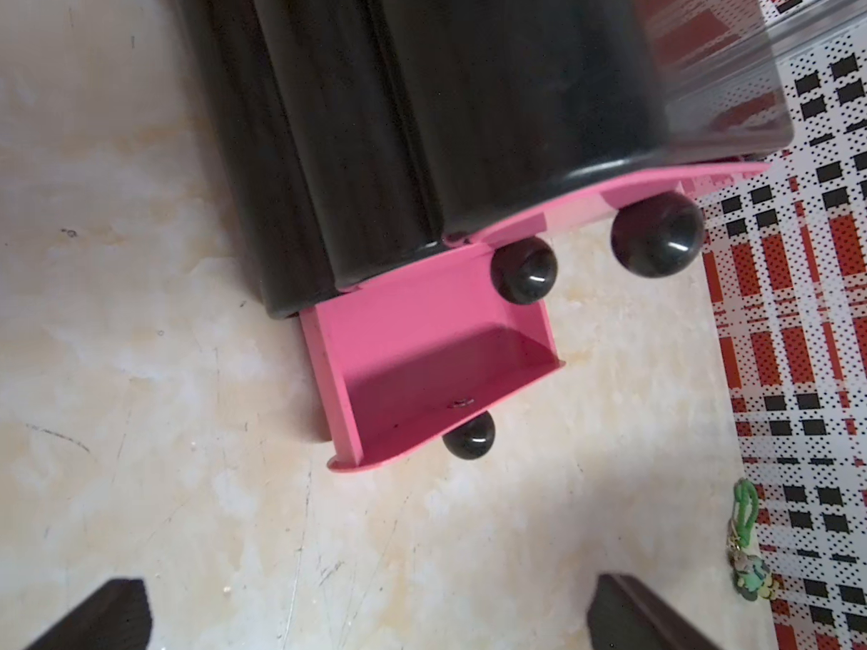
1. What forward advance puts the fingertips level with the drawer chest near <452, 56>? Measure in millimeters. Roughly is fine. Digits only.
72
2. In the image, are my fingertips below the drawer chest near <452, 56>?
yes
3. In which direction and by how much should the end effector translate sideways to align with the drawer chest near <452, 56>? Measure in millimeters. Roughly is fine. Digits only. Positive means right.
+22
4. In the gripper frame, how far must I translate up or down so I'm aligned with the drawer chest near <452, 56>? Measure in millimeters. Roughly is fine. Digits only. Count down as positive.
-91
